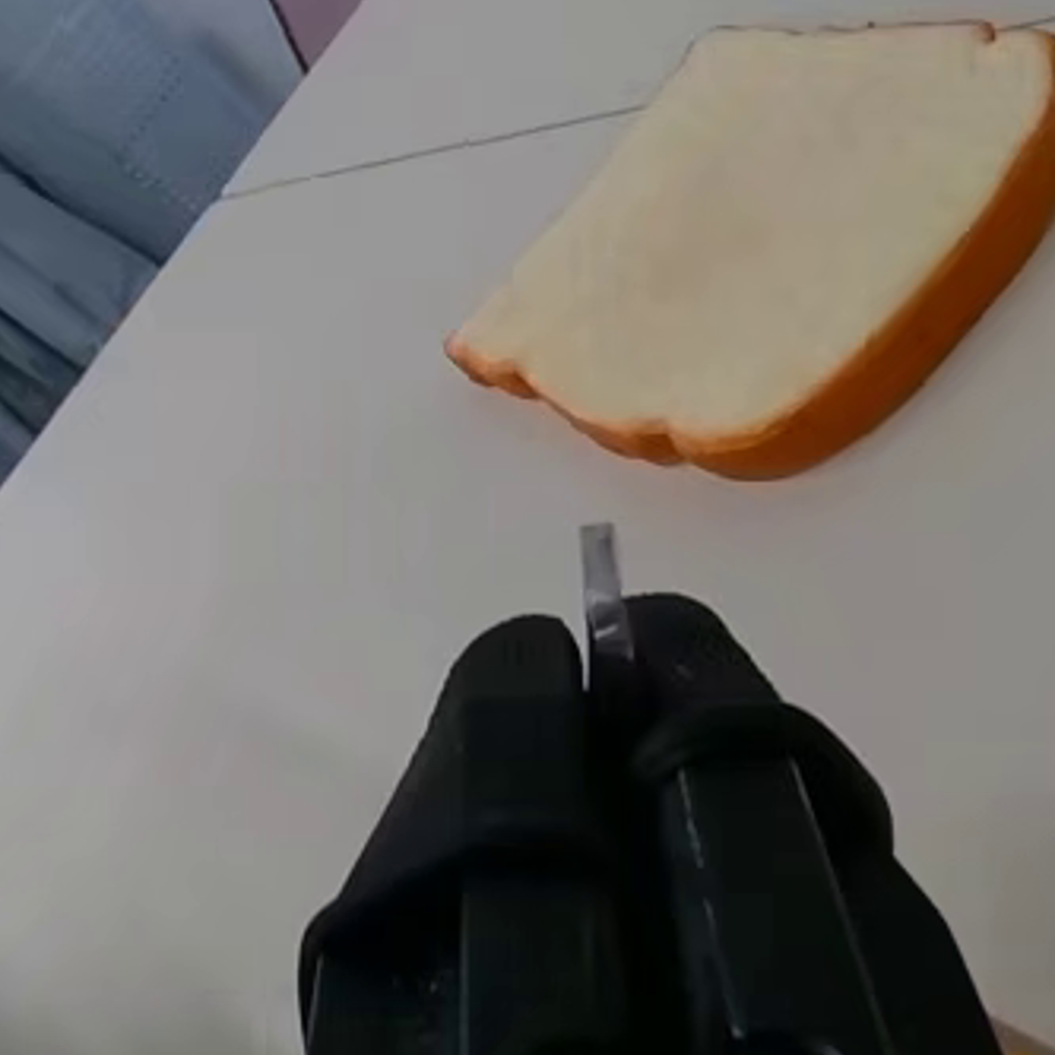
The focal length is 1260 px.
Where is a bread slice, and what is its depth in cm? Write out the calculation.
Location: (809, 213)
Endpoints: (613, 449), (968, 23)
Size in the image = sqrt((968 - 613)^2 + (449 - 23)^2) = 555 px
Real size ≈ 10.6 cm
Distance from the camera = focal length * real size / size in the image = 1260 * 10.6 / 555 = 24.1 cm
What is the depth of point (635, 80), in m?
0.365
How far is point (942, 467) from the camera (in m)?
0.197
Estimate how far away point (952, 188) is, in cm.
21.4
